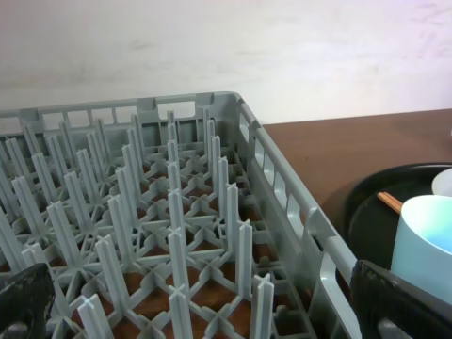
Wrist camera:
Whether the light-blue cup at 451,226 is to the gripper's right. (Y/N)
Y

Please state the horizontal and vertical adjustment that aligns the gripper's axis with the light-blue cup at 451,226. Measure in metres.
right: 0.209 m, then down: 0.082 m

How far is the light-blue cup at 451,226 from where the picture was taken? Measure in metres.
~0.254 m

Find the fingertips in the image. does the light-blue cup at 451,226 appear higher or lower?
higher

